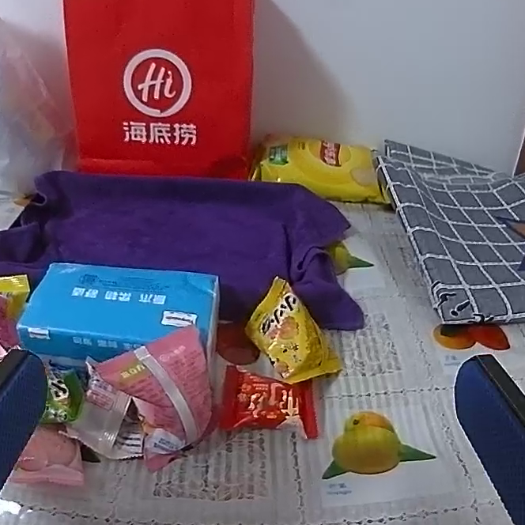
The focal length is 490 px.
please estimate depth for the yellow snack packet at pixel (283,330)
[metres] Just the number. 0.374
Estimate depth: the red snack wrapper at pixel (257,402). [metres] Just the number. 0.337
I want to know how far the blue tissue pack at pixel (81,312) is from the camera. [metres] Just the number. 0.358
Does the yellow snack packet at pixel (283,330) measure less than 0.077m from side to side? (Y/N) Y
